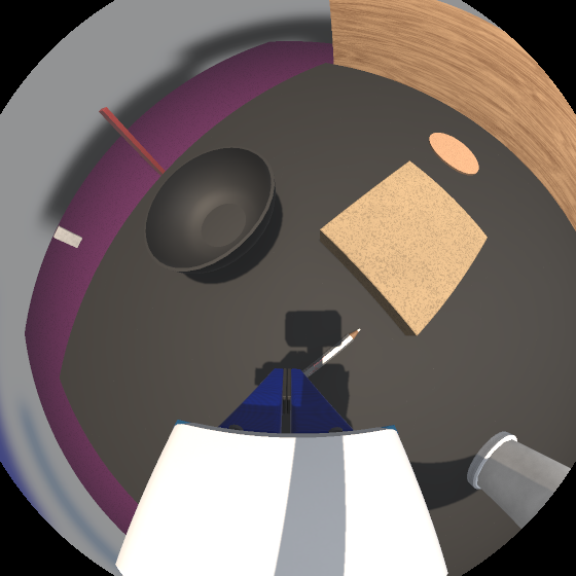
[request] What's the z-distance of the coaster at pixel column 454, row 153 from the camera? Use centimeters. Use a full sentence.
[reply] Measured from the camera, the coaster at pixel column 454, row 153 is 21.4 centimeters away.
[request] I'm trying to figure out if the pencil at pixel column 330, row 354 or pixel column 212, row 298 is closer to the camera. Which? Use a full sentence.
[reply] Of the pencil at pixel column 330, row 354 and pixel column 212, row 298, the camera is closer to the pencil at pixel column 330, row 354.
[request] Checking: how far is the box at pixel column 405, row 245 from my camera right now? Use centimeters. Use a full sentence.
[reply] The box at pixel column 405, row 245 appears at a camera distance of 17.6 centimeters.
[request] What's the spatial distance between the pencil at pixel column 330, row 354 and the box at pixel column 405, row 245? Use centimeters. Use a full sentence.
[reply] From the pencil at pixel column 330, row 354 to the box at pixel column 405, row 245 it is 12.6 centimeters.
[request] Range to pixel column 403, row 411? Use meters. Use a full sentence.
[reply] From the lens, pixel column 403, row 411 is about 0.167 meters away.
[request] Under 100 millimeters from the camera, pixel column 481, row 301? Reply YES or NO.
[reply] NO
